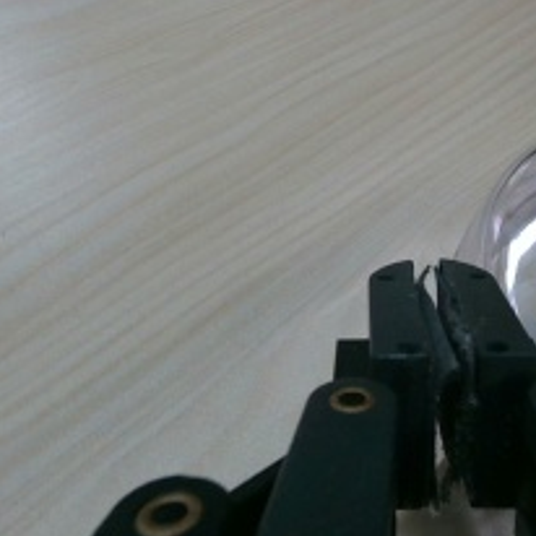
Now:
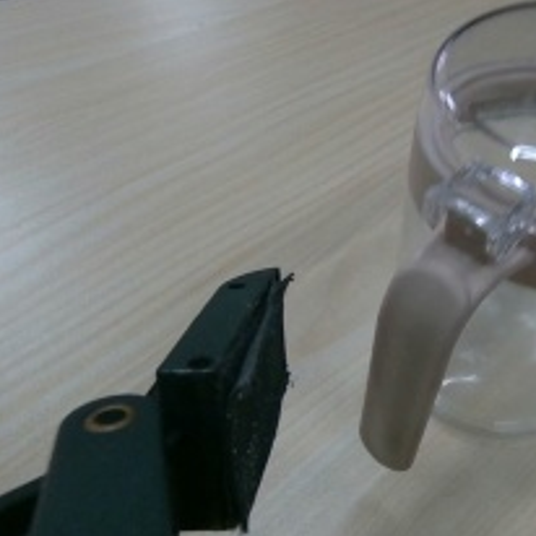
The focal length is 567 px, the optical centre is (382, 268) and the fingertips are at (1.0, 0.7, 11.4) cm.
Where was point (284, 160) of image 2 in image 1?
[297, 160]
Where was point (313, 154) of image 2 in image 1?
[330, 154]
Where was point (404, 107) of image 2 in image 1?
[438, 91]
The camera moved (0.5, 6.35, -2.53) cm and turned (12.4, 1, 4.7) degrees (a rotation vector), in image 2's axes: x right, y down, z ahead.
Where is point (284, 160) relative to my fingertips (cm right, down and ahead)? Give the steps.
Same point in image 1: (297, 160)
Lens distortion: small
Corrected for the turn = (297, 160) rotated by (-12.4, -1, -4.7) degrees = (285, 291)
Disparity in y = 291 - 160 = 131 px
Pixels from centre = 291 - 268 = 23 px
Depth = (focal length * move down - pixels from centre * move ahead) / disparity = (567 * 6.35 - 23 * (-2.53)) / 131 = (3600.45 - (-58.19)) / 131 = 3658.64 / 131 = 27.9 cm
Right of the camera = (x - centre x) * depth / focal length = (284 - 382) * 27.9 / 567 = -4.8 cm
Down from the camera = (y - centre y) * depth / focal length = (160 - 268) * 27.9 / 567 = -5.3 cm
From the fingertips = (right, down, depth) - fingertips = (-4.8, -5.3, 27.9) - (1.0, 0.7, 11.4) = (-5.8, -6.0, 16.5) cm
Would the fingertips close on that exact spot? no
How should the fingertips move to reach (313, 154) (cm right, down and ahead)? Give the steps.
Same point in image 1: (330, 154)
Lens distortion: small
Corrected for the turn = (330, 154) rotated by (-12.4, -1, -4.7) degrees = (317, 283)
Disparity in y = 283 - 154 = 129 px
Pixels from centre = 283 - 268 = 15 px
Depth = (focal length * move down - pixels from centre * move ahead) / disparity = (567 * 6.35 - 15 * (-2.53)) / 129 = (3600.45 - (-37.95)) / 129 = 3638.4 / 129 = 28.2 cm
Right of the camera = (x - centre x) * depth / focal length = (313 - 382) * 28.2 / 567 = -3.4 cm
Down from the camera = (y - centre y) * depth / focal length = (154 - 268) * 28.2 / 567 = -5.7 cm
From the fingertips = (right, down, depth) - fingertips = (-3.4, -5.7, 28.2) - (1.0, 0.7, 11.4) = (-4.4, -6.4, 16.8) cm
Would the fingertips close on that exact spot? no
